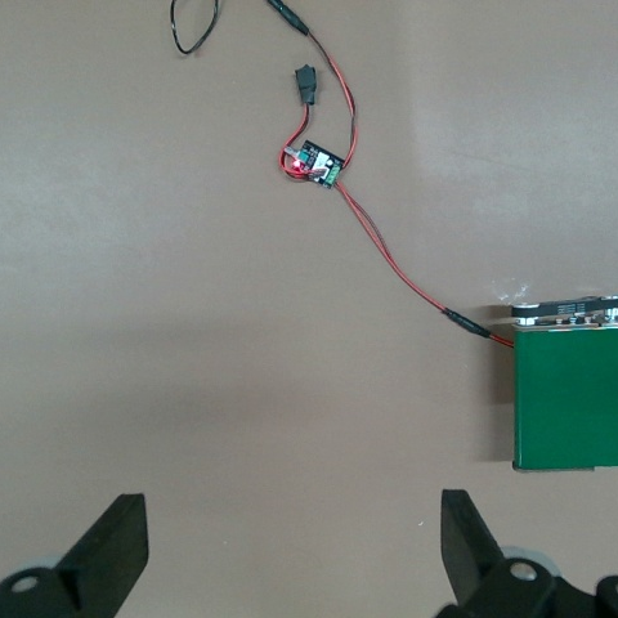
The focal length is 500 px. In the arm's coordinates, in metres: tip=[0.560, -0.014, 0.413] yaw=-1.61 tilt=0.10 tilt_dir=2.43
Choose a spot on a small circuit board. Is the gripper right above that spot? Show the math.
Small circuit board: at (314, 157)
Where the gripper would land: (342, 308)
Offset right in the picture ~ -0.028 m
Offset up in the picture ~ 0.169 m
Picture right, in the arm's axes = (cos(yaw), sin(yaw)) = (cos(-1.61), sin(-1.61)) = (-0.039, -0.999)
Picture up, in the arm's axes = (-sin(yaw), cos(yaw)) = (0.999, -0.039)
Move = offset right * picture right + offset up * picture up = -0.028 * (-0.039, -0.999) + 0.169 * (0.999, -0.039) = (0.170, 0.021) m
Goal = tip + move = (0.560, -0.014) + (0.170, 0.021) = (0.730, 0.007) m
Length of the move = sqrt(0.170**2 + 0.021**2) = 0.171 m
Lined up (within 0.02 m)? 0.171 >= 0.02, so no
